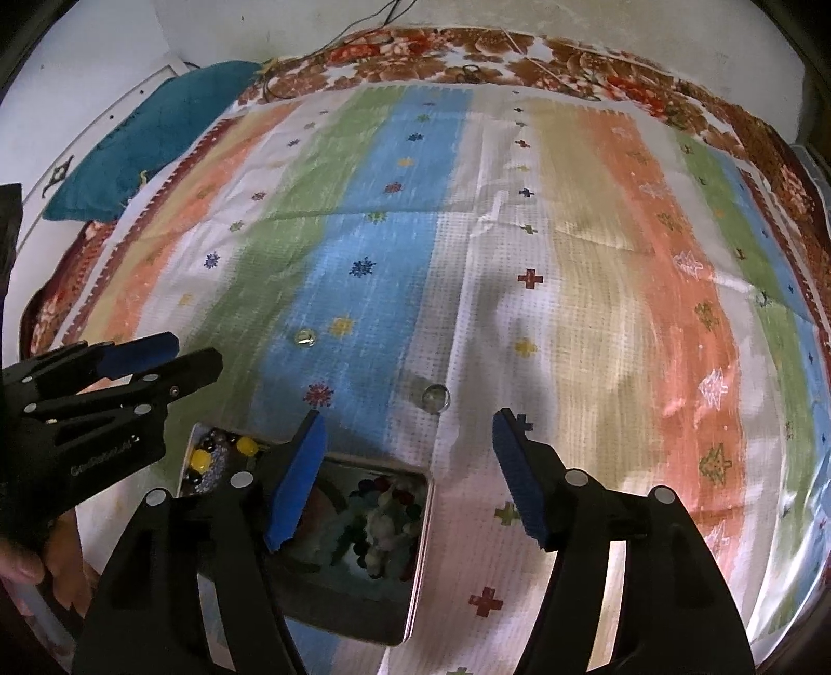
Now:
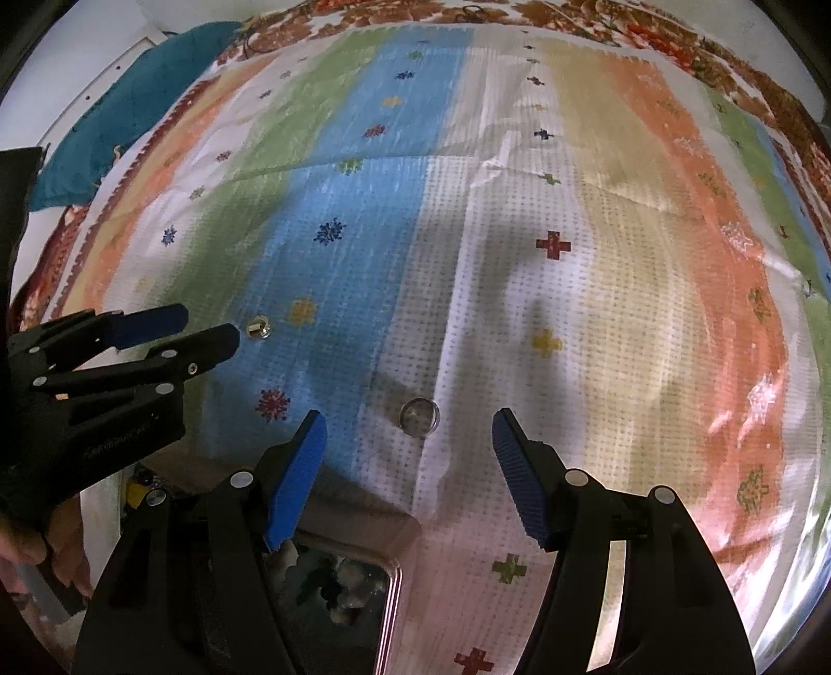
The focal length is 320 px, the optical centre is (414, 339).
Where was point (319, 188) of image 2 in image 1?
[352, 233]
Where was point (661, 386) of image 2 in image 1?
[617, 378]
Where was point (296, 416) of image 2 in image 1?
[337, 402]
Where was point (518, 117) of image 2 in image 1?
[507, 177]
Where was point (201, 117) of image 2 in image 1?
[230, 155]
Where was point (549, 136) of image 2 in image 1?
[530, 194]
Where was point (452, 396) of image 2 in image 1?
[459, 385]
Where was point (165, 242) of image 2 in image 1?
[208, 265]
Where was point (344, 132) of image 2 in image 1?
[367, 186]
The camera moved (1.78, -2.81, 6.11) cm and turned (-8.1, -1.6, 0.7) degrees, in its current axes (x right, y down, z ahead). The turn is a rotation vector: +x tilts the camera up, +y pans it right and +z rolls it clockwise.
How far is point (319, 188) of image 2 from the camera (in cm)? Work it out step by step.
Same point in image 1: (352, 233)
Lens distortion: too large to triangulate
Estimated depth ≈ 21.6 cm
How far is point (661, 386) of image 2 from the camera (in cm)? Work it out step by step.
Same point in image 1: (617, 378)
Lens distortion: too large to triangulate
Estimated depth ≈ 13.9 cm
